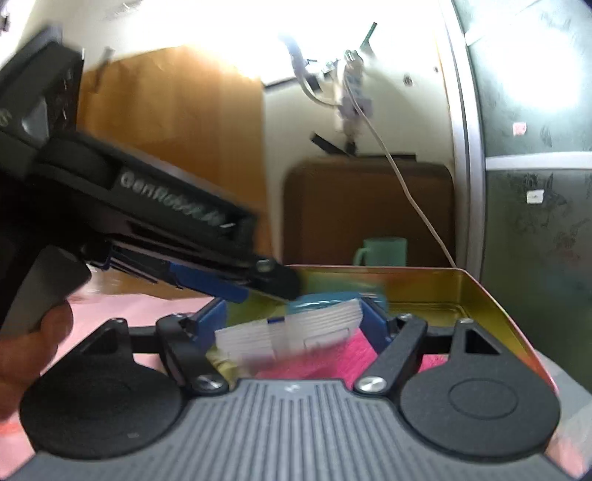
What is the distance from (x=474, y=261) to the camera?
45.5 cm

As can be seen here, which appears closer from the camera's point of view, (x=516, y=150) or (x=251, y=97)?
(x=516, y=150)

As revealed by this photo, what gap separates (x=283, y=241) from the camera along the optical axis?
1.660 feet

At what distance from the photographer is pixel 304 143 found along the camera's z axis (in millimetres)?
481

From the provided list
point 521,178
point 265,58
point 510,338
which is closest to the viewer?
point 510,338

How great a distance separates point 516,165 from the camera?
322mm

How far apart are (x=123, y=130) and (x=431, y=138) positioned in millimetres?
636

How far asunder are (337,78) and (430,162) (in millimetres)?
251

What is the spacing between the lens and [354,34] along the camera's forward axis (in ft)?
1.476

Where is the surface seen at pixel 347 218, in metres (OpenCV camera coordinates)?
(0.100, -0.026, 0.483)

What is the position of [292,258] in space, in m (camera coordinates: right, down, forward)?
(-0.001, 0.048, 0.508)

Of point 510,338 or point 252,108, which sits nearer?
point 510,338

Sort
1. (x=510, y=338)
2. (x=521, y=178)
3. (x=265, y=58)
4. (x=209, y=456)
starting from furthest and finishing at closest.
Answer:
(x=265, y=58) → (x=521, y=178) → (x=510, y=338) → (x=209, y=456)

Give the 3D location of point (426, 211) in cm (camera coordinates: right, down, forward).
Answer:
(26.1, -4.1, 48.5)

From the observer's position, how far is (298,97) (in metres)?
0.467

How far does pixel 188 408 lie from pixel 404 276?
1.269 ft

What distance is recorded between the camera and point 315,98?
460 millimetres

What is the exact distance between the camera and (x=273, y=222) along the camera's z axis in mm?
500

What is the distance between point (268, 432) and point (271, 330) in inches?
3.03

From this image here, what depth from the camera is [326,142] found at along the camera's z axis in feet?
1.581

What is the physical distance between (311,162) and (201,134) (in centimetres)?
21.2

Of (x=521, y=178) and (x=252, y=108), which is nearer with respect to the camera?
(x=521, y=178)

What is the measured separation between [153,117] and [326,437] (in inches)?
22.22
